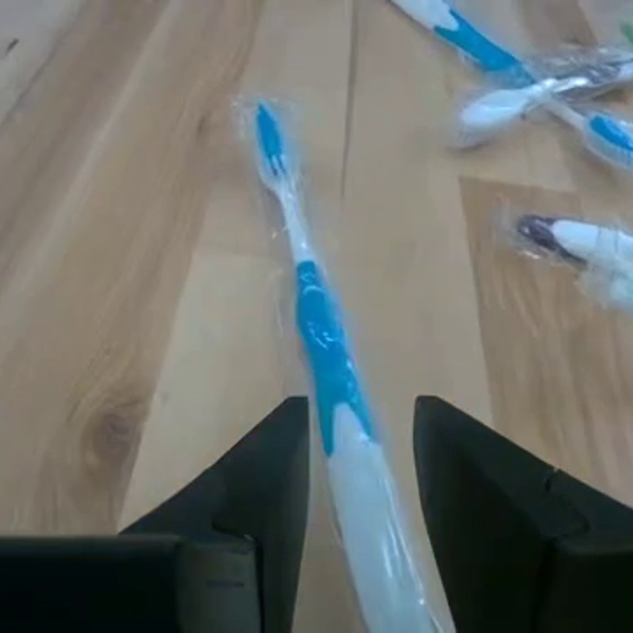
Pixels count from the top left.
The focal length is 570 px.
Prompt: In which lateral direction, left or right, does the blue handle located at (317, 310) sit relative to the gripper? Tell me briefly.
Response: For the blue handle located at (317, 310), it's left.

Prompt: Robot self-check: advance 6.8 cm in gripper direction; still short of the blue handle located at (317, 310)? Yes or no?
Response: No

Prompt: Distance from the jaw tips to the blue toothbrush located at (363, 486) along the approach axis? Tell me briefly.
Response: 1.0 cm forward.

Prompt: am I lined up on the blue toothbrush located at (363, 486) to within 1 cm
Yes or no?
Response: No

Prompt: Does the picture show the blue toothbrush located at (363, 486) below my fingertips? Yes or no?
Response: Yes.

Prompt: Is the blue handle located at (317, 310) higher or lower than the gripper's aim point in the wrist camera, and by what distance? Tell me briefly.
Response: 0.4 cm up.

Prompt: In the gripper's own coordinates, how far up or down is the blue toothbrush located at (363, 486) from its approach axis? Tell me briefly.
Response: Shift 2.2 cm down.

